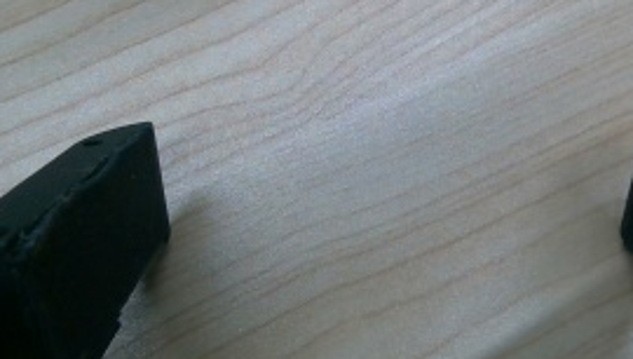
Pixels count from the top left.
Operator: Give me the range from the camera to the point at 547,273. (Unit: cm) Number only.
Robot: 9.8
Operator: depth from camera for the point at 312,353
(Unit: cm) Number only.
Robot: 9.7
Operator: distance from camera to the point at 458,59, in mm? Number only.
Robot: 116
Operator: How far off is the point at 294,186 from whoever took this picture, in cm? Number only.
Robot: 10.8
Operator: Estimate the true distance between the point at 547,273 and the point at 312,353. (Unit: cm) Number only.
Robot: 4.9
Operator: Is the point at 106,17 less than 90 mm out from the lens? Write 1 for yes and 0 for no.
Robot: 0
